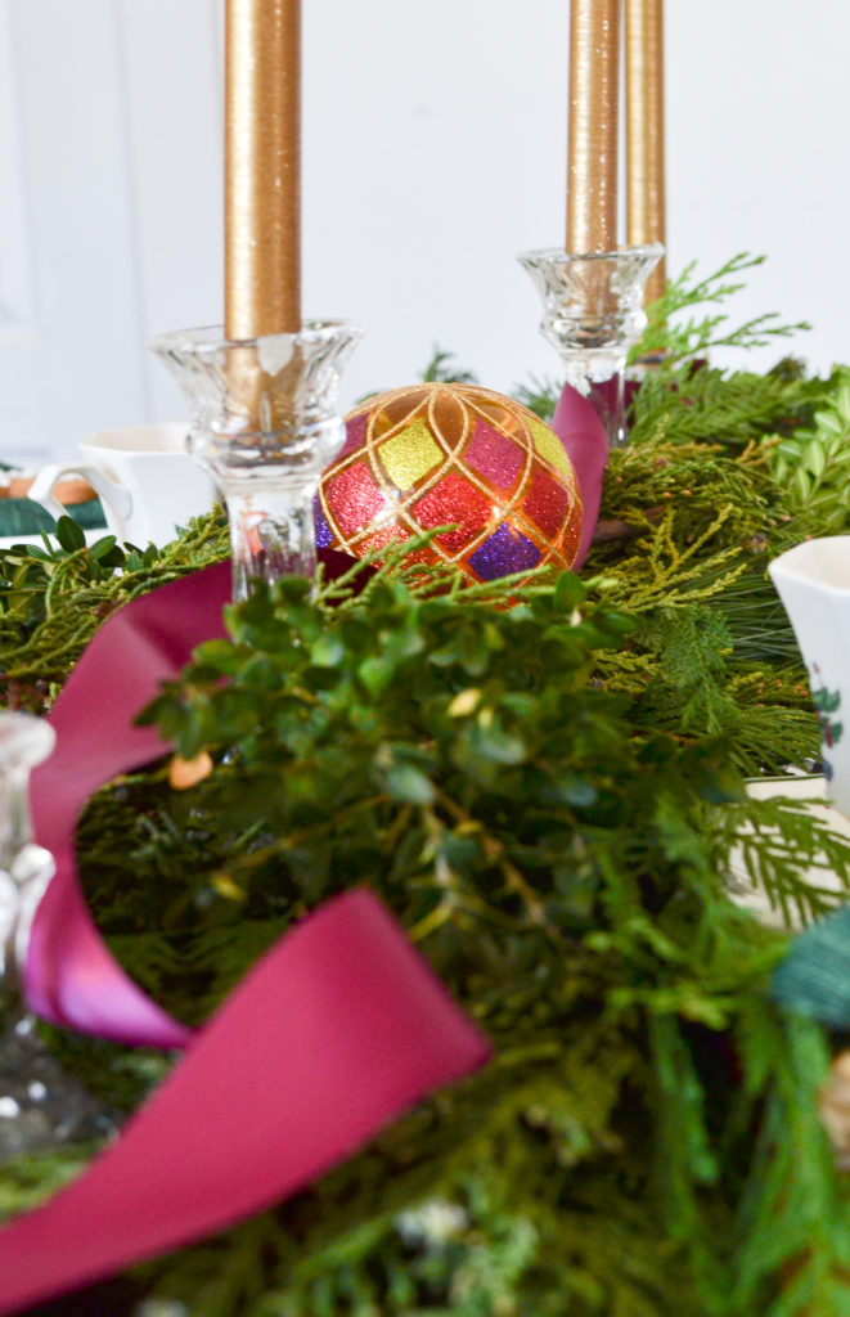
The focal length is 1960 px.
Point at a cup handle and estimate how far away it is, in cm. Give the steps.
Position in the image: (88, 475)
Endpoints: (32, 484), (131, 495)
Size in the image = √((131 − 32)² + (495 − 484)²) = 100 px
Physical size ≈ 4.9 cm
Distance from the camera = focal length × physical size / size in the image = 1960 × 4.9 / 100 = 96.0 cm
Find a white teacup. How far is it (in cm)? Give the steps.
Position in the image: (135, 481)
Endpoints: (39, 475), (215, 488)
Size in the image = √((215 − 39)² + (488 − 475)²) = 176 px
Physical size ≈ 8.7 cm
Distance from the camera = focal length × physical size / size in the image = 1960 × 8.7 / 176 = 96.9 cm
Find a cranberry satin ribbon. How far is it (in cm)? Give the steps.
Position in the image: (80, 772)
Endpoints: (68, 1025), (148, 594)
Size in the image = √((148 − 68)² + (1025 − 594)²) = 438 px
Physical size ≈ 13.5 cm
Distance from the camera = focal length × physical size / size in the image = 1960 × 13.5 / 438 = 60.4 cm
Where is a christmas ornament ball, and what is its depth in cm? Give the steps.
Position in the image: (453, 481)
Endpoints: (332, 462), (579, 502)
Size in the image = √((579 − 332)² + (502 − 462)²) = 250 px
Physical size ≈ 9.8 cm
Distance from the camera = focal length × physical size / size in the image = 1960 × 9.8 / 250 = 76.8 cm
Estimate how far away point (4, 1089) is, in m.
0.539
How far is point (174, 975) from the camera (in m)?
0.586
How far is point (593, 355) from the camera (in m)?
0.956
